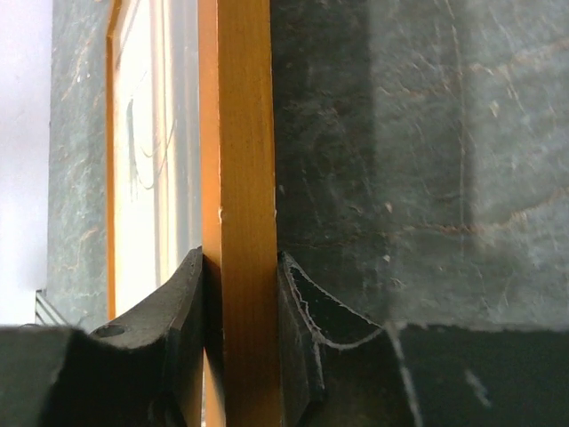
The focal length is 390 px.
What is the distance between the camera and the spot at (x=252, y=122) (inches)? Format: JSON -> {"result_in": 4.8}
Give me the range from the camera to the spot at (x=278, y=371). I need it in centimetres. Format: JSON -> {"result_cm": 12.1}
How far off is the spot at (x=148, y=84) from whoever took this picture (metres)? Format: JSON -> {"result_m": 0.322}
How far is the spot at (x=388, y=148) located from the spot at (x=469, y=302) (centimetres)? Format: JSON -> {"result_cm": 7.6}
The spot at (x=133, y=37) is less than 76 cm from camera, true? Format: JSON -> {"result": true}
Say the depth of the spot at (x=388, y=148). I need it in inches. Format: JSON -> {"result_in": 7.4}
